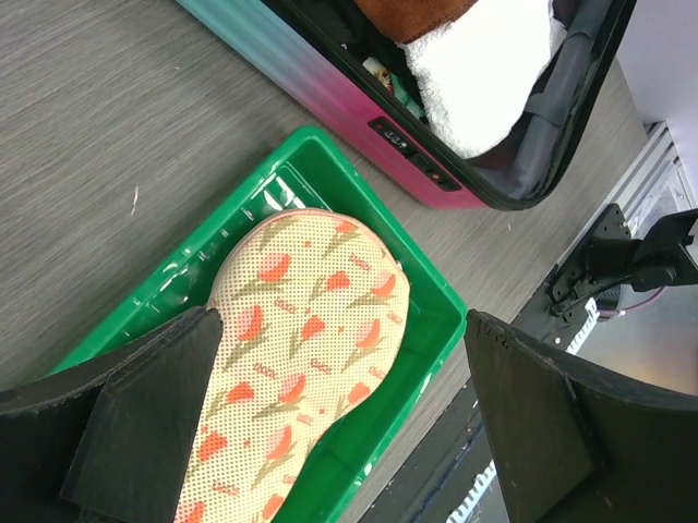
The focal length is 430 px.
Is the gap between the camera and the small lock panel at x=398, y=140 smaller than 80 cm? Answer: yep
If I'm looking through this camera, how far away is the spot at x=5, y=357? No need to be exact. Answer: 29 cm
Please report the distance between the lens and the green tray at x=431, y=283. No need to be exact. Answer: 41 cm
Tell me if the spot at x=9, y=111 is farther away than the spot at x=434, y=425. Answer: nope
Which lies at a shorter distance from the camera: the spot at x=653, y=392 or the spot at x=396, y=223? Answer: the spot at x=653, y=392
For the log: distance between the spot at x=434, y=425 and the green tray at x=431, y=283? No need to be exact. Answer: 18 cm
Along the viewing direction, how far away is the spot at x=33, y=269? No need to be exact. Answer: 30 cm
Could you estimate how far the spot at x=315, y=338 is from the camera? No need to be exact. Answer: 36 cm
